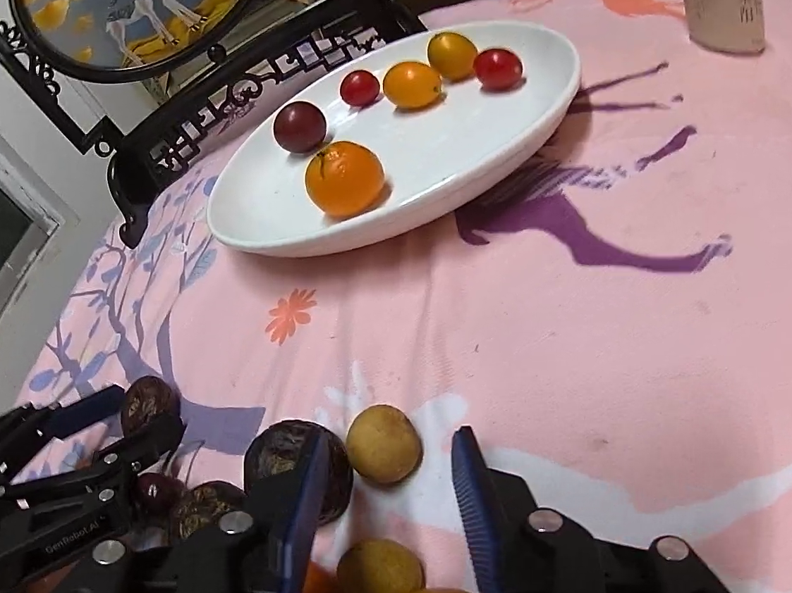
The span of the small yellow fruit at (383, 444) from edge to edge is 0.026 metres.
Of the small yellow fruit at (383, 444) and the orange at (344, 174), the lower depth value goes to the small yellow fruit.
